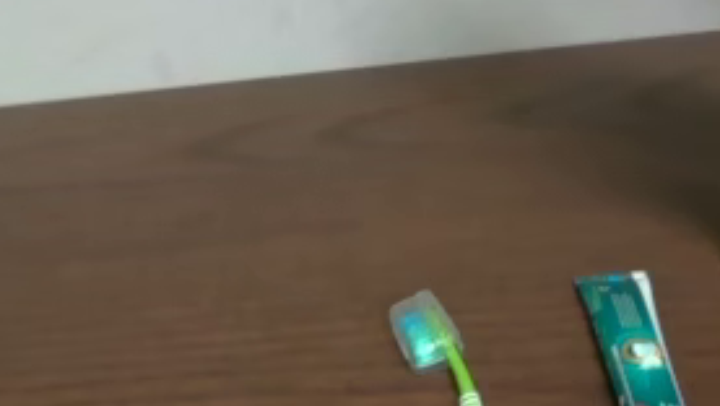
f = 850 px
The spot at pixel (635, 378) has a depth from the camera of 12.5 inches.
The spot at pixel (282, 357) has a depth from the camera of 14.6 inches.
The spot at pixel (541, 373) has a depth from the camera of 13.9 inches.
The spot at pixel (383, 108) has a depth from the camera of 22.6 inches.
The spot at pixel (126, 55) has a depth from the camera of 24.0 inches.
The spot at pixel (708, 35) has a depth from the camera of 25.4 inches.
